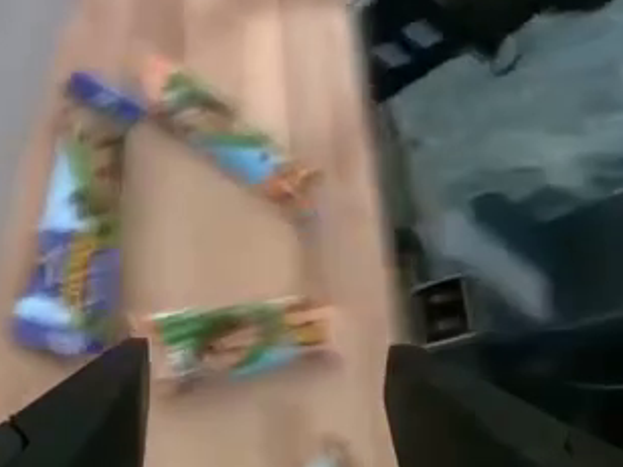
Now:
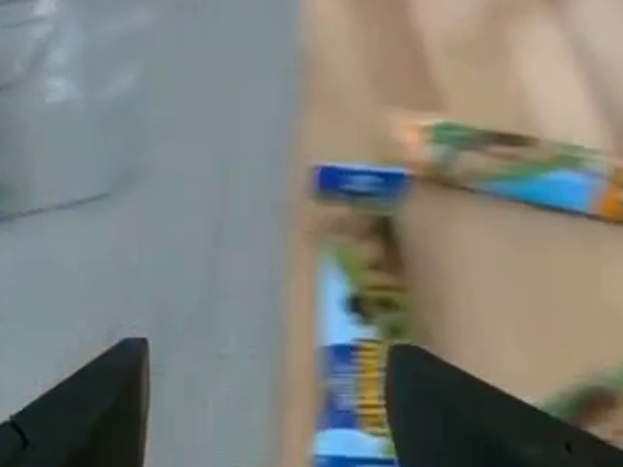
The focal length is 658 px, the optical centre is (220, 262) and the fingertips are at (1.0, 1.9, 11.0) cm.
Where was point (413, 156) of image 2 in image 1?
[150, 95]
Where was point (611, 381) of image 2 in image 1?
[242, 313]
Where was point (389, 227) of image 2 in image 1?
[120, 145]
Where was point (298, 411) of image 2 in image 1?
[6, 276]
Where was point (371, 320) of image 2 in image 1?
[87, 217]
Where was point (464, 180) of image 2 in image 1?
[181, 130]
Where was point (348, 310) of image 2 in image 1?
[71, 203]
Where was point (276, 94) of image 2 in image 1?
out of view
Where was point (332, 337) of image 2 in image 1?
[52, 222]
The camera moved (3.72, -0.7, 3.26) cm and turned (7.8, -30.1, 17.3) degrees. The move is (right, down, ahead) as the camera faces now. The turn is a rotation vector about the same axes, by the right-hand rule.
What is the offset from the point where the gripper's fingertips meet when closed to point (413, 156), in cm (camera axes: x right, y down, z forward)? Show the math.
Same point in image 1: (150, 95)
Lens distortion: small
Corrected for the turn = (150, 95) rotated by (-7.8, 30.1, -17.3) degrees = (468, 155)
Parallax in x = 468 - 413 = 55 px
Pixels from centre = 468 - 220 = 248 px
Depth = (focal length · move right - pixels from centre · move ahead) / parallax = (658 · 3.72 - 248 · 3.26) / 55 = (2447.76 - 808.48) / 55 = 1639.28 / 55 = 29.8 cm
Right of the camera = (x - centre x) · depth / focal length = (413 - 220) · 29.8 / 658 = 8.7 cm
Down from the camera = (y - centre y) · depth / focal length = (156 - 262) · 29.8 / 658 = -4.8 cm
Offset = (right, down, depth) - fingertips = (8.7, -4.8, 29.8) - (1.0, 1.9, 11.0) = (7.7, -6.7, 18.8) cm
Would closing now pinch that exact spot? no
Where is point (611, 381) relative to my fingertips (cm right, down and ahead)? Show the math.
Same point in image 1: (242, 313)
Lens distortion: too large to triangulate
Estimated depth ≈ 23.4 cm
Right of the camera ≈ 14.1 cm
Down from the camera ≈ 4.3 cm
Offset = (right, down, depth) - fingertips = (14.1, 4.3, 23.4) - (1.0, 1.9, 11.0) = (13.1, 2.4, 12.4) cm
Would closing now pinch that exact spot? no
